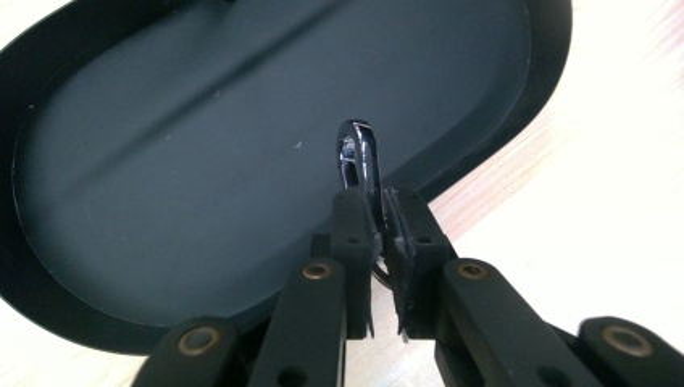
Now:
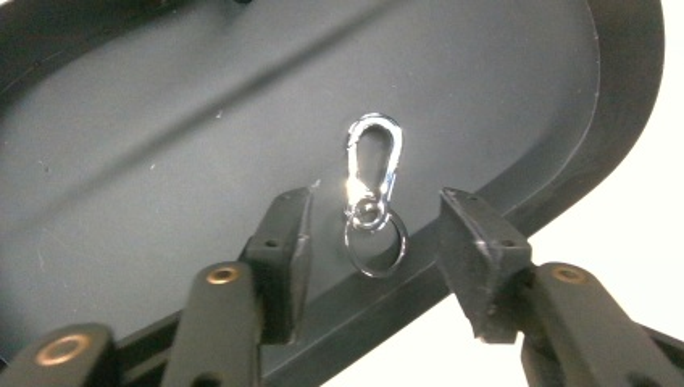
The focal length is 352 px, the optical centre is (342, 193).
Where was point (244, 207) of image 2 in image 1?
[242, 166]
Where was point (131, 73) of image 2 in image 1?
[144, 63]
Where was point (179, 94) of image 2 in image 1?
[184, 78]
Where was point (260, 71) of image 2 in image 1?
[248, 56]
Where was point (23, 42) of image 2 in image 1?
[61, 44]
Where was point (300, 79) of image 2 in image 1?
[281, 61]
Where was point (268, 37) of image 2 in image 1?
[252, 28]
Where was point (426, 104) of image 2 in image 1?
[385, 75]
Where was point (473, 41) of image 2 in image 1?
[422, 21]
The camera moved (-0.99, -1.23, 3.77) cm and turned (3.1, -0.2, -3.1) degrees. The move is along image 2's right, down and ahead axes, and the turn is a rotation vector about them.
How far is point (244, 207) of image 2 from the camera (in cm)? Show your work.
Match in image 1: (242, 166)
Lens distortion: small
Corrected for the turn = (242, 166) rotated by (-3.1, 0.2, 3.1) degrees = (245, 180)
Shift in y = 180 - 207 = -27 px
Pixels from centre = 180 - 193 = -13 px
Depth = (focal length × move down - pixels from centre × move ahead) / shift = (352 × (-1.23) - (-13) × 3.77) / (-27) = (-432.96 - (-49.01)) / (-27) = -383.95 / (-27) = 14.2 cm
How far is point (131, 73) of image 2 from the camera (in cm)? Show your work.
Match in image 1: (144, 63)
Lens distortion: small
Corrected for the turn = (144, 63) rotated by (-3.1, 0.2, 3.1) degrees = (156, 74)
Shift in x = 156 - 131 = 25 px
Pixels from centre = 156 - 342 = -186 px
Depth = (focal length × move right - pixels from centre × move ahead) / shift = (352 × (-0.99) - (-186) × 3.77) / 25 = (-348.48 - (-701.22)) / 25 = 352.74 / 25 = 14.1 cm
